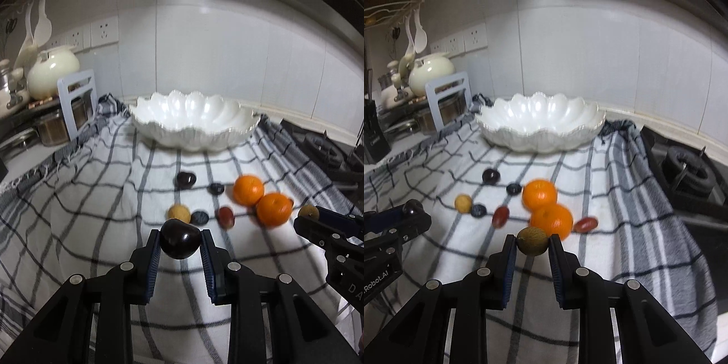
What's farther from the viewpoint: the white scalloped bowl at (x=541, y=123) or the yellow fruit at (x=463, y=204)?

The white scalloped bowl

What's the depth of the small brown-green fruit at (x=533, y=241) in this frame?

~11.1 centimeters

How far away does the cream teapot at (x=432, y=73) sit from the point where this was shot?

~34.4 centimeters

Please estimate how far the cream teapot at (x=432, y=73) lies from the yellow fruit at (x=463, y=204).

~43.3 centimeters

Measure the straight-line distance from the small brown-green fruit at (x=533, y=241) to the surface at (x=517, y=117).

~39.5 centimeters

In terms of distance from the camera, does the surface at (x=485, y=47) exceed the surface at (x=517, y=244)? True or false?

True

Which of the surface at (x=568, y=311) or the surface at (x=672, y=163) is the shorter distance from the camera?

The surface at (x=568, y=311)

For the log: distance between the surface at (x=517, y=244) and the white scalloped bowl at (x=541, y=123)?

~37.2 centimeters

